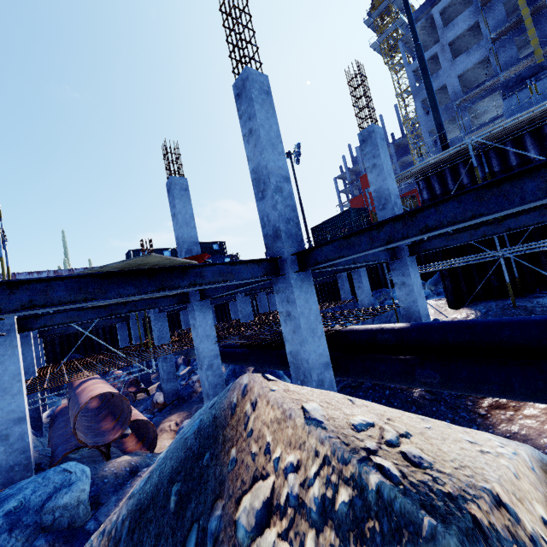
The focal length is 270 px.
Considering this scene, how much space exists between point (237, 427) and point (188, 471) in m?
0.39

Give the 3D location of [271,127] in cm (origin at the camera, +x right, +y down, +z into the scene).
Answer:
(-5, -316, 592)

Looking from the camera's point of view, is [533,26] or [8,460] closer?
[8,460]

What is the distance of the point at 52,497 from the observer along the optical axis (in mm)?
4410

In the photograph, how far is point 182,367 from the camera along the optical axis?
19.0m

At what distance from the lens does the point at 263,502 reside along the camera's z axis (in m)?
1.21

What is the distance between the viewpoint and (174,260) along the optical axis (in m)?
3.79

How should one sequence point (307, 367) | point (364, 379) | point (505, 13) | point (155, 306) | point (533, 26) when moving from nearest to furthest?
point (307, 367) < point (364, 379) < point (155, 306) < point (533, 26) < point (505, 13)

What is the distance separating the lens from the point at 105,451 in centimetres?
700

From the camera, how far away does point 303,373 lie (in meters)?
5.41

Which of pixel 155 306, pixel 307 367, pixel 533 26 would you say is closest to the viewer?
pixel 307 367

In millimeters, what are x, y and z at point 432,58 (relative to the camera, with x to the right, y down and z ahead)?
(19184, -26010, 33094)

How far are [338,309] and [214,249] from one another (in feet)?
67.9

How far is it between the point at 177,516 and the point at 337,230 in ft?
89.2

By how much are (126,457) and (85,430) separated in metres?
2.17

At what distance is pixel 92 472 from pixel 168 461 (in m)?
6.29

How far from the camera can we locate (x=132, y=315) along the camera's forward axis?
1703 cm

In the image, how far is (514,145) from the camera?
9.73 metres

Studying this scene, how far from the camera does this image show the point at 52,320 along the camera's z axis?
715 centimetres

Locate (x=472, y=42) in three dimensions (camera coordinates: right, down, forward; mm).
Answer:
(23148, -26931, 31859)

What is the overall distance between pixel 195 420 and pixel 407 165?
237ft

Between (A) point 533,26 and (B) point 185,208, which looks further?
(A) point 533,26

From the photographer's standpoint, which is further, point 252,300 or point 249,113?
point 252,300
